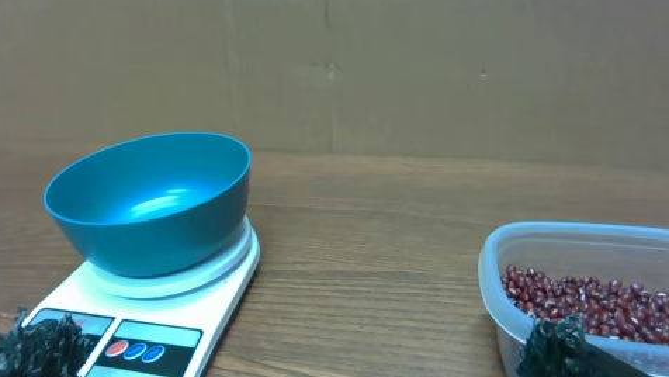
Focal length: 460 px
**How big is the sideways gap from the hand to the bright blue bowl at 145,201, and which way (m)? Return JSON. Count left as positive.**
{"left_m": 0.160}

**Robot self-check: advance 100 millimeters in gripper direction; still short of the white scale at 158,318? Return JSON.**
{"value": true}

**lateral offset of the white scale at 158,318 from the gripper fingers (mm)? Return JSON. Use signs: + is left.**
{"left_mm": 111}

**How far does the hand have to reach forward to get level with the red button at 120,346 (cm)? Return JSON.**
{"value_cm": 16.7}

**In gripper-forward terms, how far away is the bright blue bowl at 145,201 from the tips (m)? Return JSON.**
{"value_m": 0.326}

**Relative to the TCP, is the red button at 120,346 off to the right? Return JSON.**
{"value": false}

